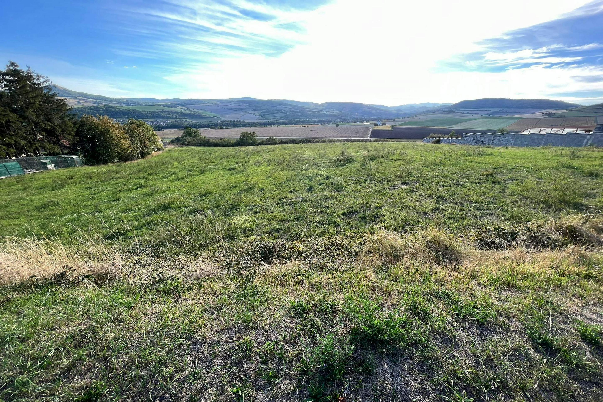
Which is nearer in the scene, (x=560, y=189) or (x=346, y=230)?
(x=346, y=230)

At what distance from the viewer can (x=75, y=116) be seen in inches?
1437

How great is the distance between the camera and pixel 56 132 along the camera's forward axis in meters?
32.8

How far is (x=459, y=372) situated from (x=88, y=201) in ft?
52.7

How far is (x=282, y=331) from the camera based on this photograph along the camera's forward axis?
3.04 meters

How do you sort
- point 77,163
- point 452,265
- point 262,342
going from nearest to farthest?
point 262,342, point 452,265, point 77,163

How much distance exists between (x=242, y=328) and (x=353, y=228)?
4.75 metres

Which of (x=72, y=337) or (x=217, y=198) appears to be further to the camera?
(x=217, y=198)

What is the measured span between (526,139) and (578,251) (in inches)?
1249

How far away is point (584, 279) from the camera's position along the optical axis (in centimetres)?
386

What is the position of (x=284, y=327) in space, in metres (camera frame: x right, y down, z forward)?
(-0.24, 1.78, 3.11)

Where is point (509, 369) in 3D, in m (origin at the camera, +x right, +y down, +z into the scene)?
(2.29, 1.86, 2.44)

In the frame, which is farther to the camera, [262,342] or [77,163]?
[77,163]

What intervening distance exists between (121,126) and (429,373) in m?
39.0

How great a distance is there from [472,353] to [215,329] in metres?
3.28

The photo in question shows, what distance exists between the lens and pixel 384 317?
10.2 ft

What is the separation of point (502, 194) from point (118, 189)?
65.8 feet

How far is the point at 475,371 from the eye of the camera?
2432 mm

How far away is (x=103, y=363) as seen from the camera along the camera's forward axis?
2654mm

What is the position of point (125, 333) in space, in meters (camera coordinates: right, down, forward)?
(-2.41, 1.81, 3.03)

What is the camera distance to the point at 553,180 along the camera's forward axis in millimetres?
9938

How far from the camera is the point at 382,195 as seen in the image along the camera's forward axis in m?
9.57

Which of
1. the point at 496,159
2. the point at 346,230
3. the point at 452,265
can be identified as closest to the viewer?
the point at 452,265
